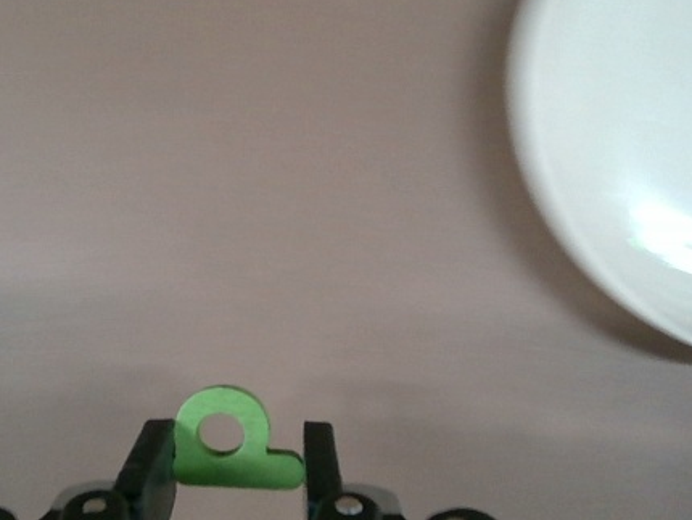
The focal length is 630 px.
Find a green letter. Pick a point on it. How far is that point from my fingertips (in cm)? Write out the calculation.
Where the fingertips would meet: at (236, 479), depth ≈ 16.4 cm
Green letter: at (258, 464), depth ≈ 15.2 cm
Forward = object depth - fingertip depth = 15.2 - 16.4 = -1.2 cm
Right of the fingertips ≈ 0.6 cm
Down from the fingertips ≈ -0.8 cm
Total distance = sqrt(forward^2 + right^2 + down^2) = sqrt((-1.2)^2 + 0.6^2 + (-0.8)^2) = 1.6 cm
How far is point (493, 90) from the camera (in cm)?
25.5
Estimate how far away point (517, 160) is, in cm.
25.3
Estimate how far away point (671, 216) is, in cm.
24.7
